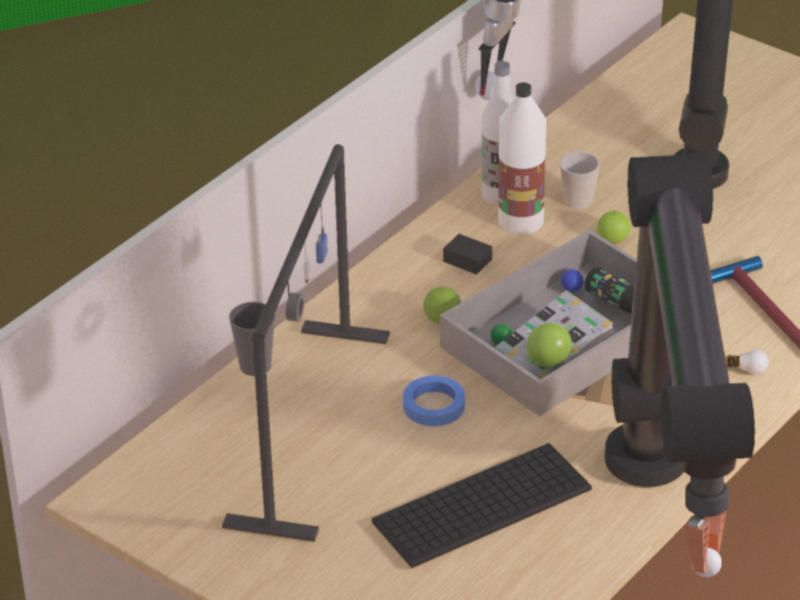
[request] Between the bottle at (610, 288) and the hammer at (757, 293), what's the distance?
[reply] 28 cm
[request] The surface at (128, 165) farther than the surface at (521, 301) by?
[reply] 141 cm
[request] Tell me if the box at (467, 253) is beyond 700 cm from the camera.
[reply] Nope
